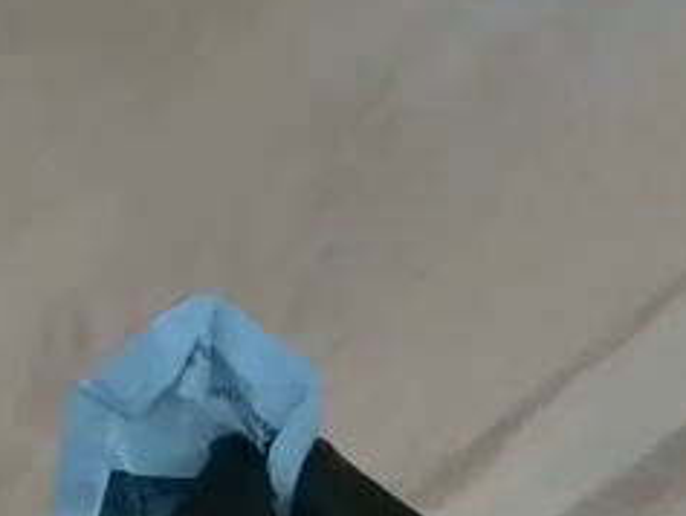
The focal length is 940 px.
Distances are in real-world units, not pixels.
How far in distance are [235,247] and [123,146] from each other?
0.129 feet

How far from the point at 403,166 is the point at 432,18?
3.6 cm

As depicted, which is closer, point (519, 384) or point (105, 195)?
point (105, 195)

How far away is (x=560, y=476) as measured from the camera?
11.82 inches

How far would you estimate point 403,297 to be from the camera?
0.257 meters

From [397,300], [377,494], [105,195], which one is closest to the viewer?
[377,494]

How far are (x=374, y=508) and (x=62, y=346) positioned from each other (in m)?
0.170

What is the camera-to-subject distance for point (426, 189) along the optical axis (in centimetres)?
24.5

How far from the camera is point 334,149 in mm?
234

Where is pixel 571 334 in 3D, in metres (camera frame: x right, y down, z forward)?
(0.062, 0.022, 0.277)

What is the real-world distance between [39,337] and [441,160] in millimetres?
112

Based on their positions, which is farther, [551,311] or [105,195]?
[551,311]

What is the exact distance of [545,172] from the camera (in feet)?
0.828

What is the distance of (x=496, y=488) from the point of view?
0.296m

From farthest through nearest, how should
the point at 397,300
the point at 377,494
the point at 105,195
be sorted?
1. the point at 397,300
2. the point at 105,195
3. the point at 377,494

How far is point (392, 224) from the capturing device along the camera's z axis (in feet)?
0.811

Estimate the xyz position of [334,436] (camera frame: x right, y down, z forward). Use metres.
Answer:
(-0.003, 0.051, 0.272)

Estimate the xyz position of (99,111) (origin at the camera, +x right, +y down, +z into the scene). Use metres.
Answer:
(-0.057, -0.034, 0.214)

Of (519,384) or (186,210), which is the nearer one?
(186,210)

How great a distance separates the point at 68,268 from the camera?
22.9 centimetres

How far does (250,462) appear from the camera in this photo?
0.320 ft

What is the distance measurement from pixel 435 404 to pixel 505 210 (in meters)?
0.060

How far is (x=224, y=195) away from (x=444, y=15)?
0.066m
